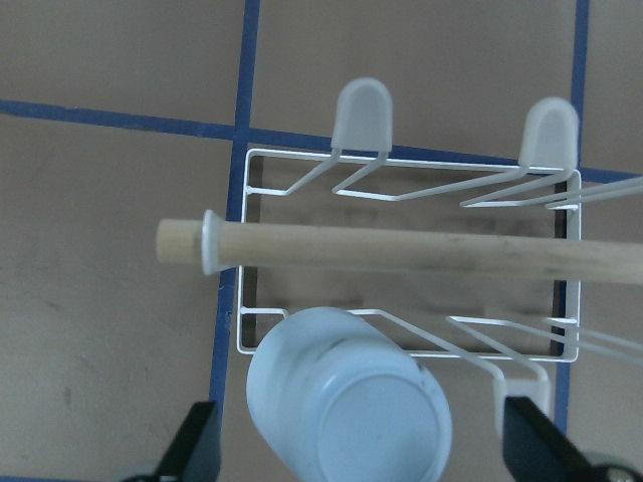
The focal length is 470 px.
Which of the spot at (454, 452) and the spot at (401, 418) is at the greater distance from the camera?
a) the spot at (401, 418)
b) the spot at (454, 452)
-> b
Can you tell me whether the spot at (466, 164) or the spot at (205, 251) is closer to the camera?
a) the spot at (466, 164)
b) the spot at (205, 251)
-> b
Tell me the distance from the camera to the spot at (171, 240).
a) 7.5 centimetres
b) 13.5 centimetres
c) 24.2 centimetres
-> b
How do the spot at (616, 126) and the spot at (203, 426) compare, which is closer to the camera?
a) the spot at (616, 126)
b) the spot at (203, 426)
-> b
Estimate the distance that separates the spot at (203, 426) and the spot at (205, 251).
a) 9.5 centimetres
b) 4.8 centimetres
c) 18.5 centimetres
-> b
